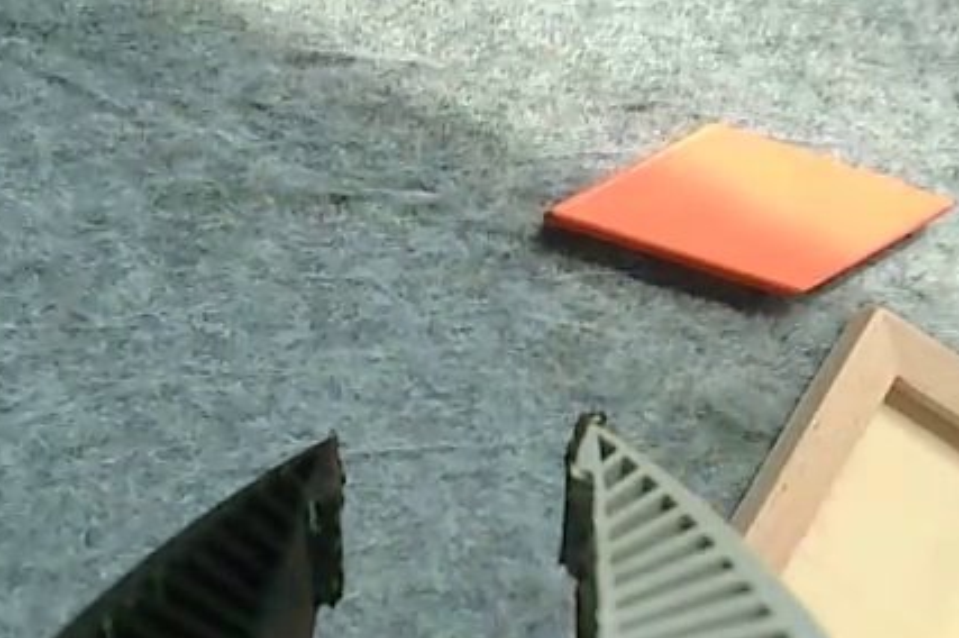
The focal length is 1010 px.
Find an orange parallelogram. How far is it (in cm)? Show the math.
Pixel: (746, 205)
Opposite edges: (728, 279), (771, 139)
Apparent size = sqrt((771 - 728)**2 + (279 - 139)**2) = 146 px
True size ~ 2.6 cm
Distance from the camera = focal length * true size / apparent size = 1010 * 2.6 / 146 = 18.0 cm
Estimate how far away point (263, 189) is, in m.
0.18
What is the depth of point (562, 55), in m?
0.19
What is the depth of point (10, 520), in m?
0.18
